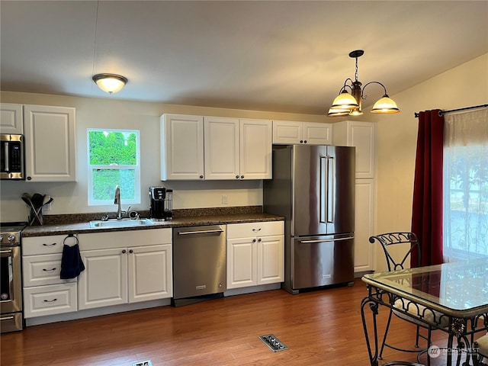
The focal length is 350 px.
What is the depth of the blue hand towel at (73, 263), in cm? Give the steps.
Opposite edges: (73, 245), (73, 278)
True span ≈ 30.1 cm
Apparent span = 278 − 245 = 33 px
Distance = focal length × true span ÷ apparent span = 350 × 30.1 ÷ 33 = 319.2 cm
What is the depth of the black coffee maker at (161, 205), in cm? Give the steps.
Opposite edges: (161, 186), (161, 219)
True span ≈ 36.3 cm
Apparent span = 219 − 186 = 33 px
Distance = focal length × true span ÷ apparent span = 350 × 36.3 ÷ 33 = 385.0 cm
